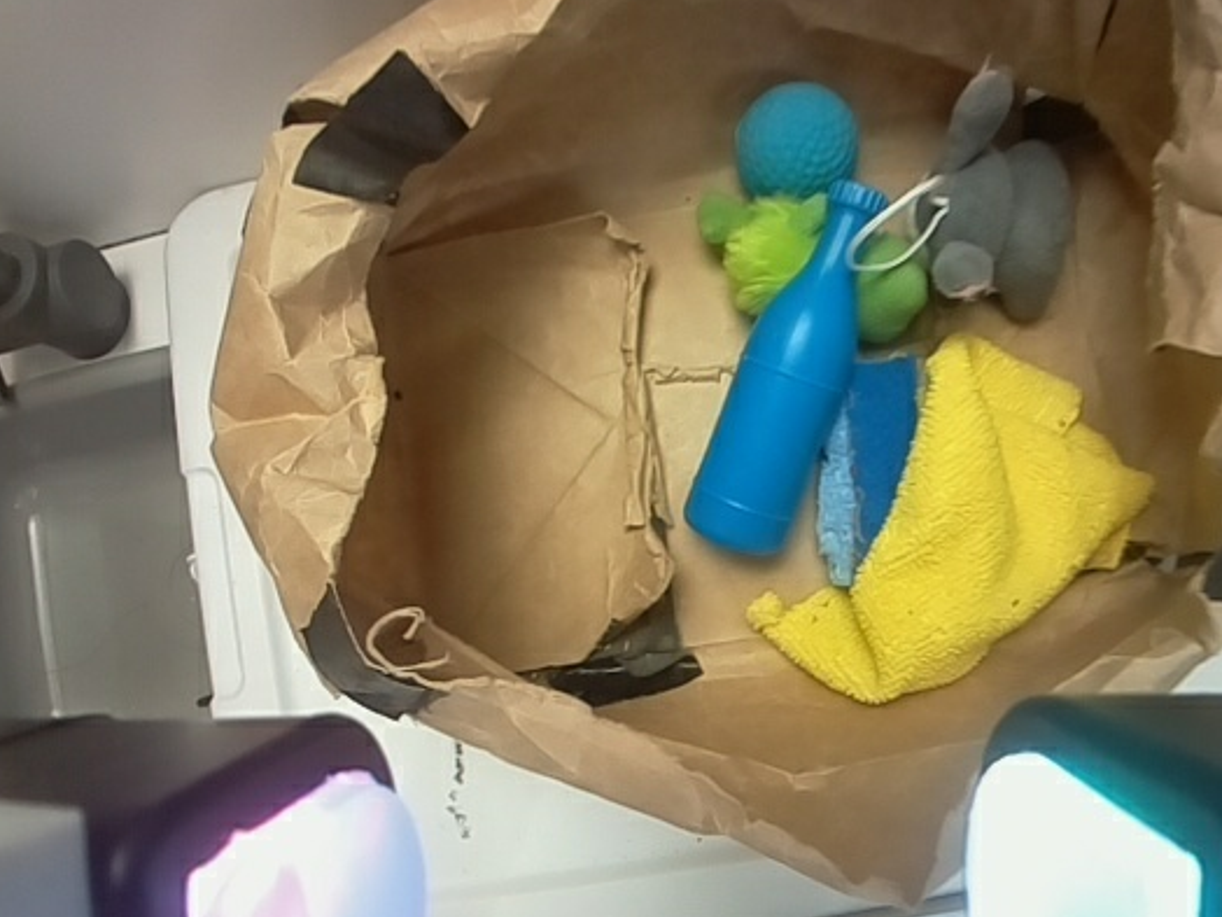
[request] In terms of the image's left and right, which way does the teal textured ball go to reach the yellow cloth near column 1015, row 498?
[reply] right
[request] Which side of the image would the green fuzzy toy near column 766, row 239 move toward on its way to the yellow cloth near column 1015, row 498, the left or the right?
[reply] right
[request] To get to the blue bottle, must the yellow cloth near column 1015, row 498 move right or left in the picture?
[reply] left
[request] Considering only width, is the teal textured ball too wide to pass between fingers opened to 80 mm? Yes or no?
[reply] no
[request] The direction from the teal textured ball to the yellow cloth near column 1015, row 498 in the image: down or up?
[reply] down
